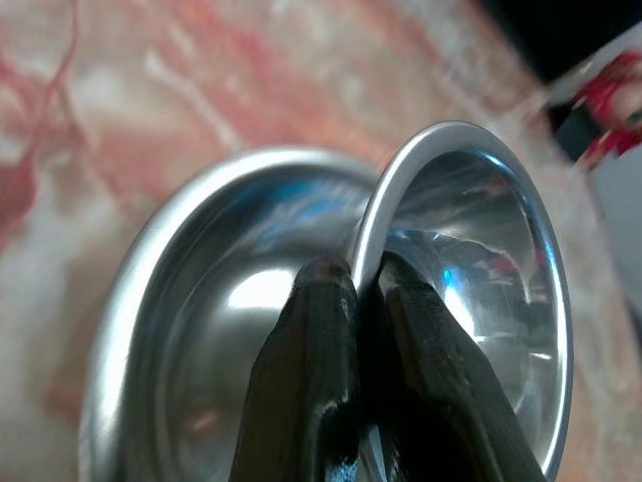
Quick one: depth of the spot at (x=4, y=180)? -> Depth: 122 mm.
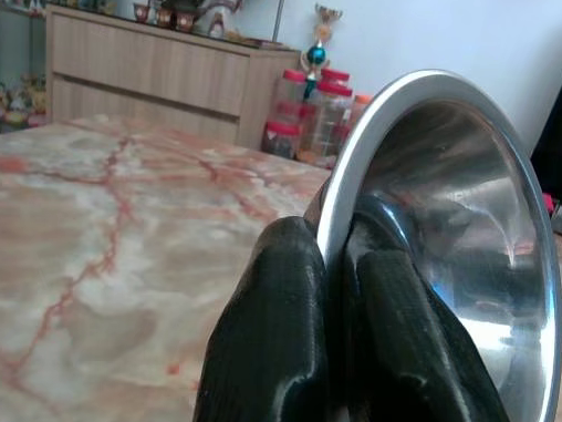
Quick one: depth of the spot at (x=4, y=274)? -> Depth: 354 mm.
